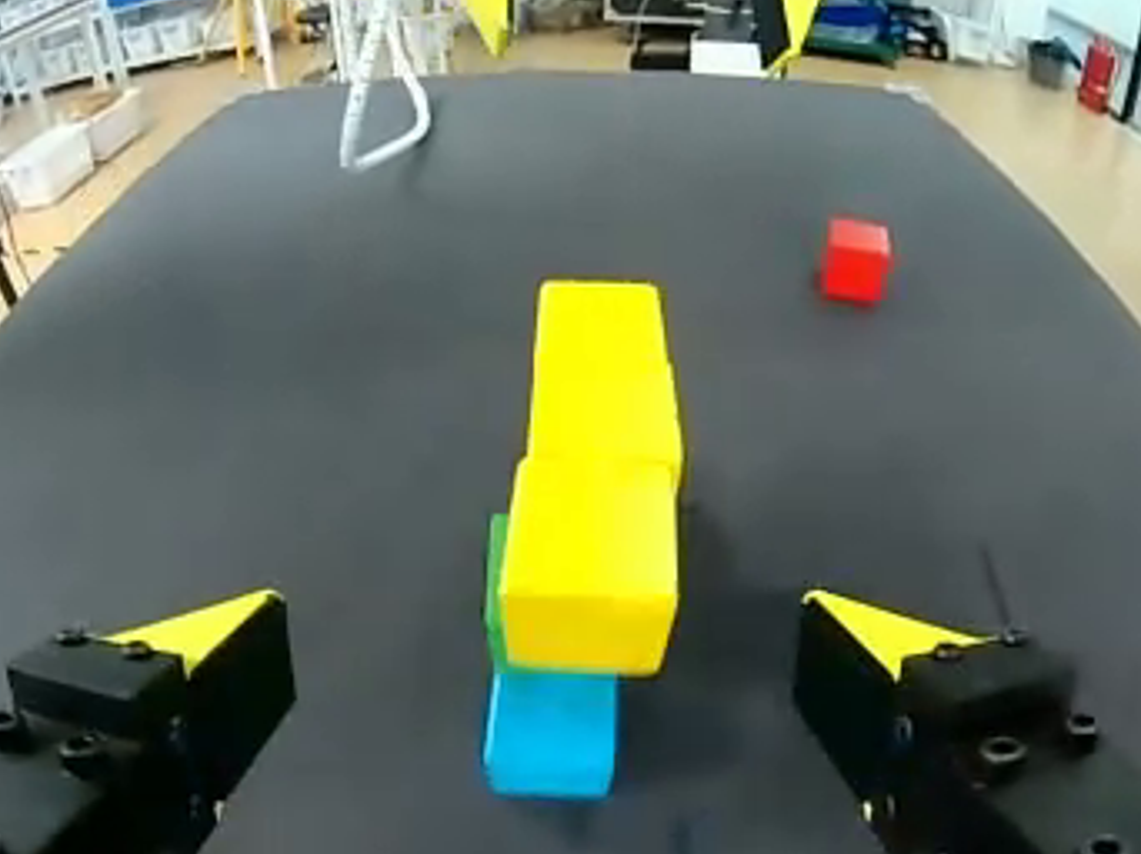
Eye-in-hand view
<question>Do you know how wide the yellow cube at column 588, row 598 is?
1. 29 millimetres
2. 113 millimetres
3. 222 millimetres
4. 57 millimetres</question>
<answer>1. 29 millimetres</answer>
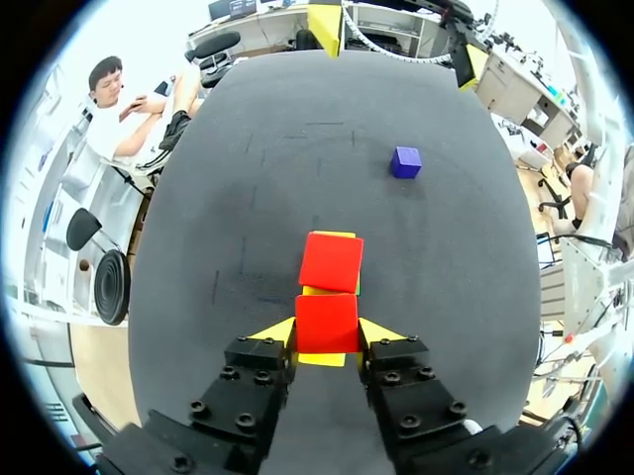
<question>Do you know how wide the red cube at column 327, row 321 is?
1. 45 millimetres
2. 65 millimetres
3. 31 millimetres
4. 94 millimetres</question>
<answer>3. 31 millimetres</answer>
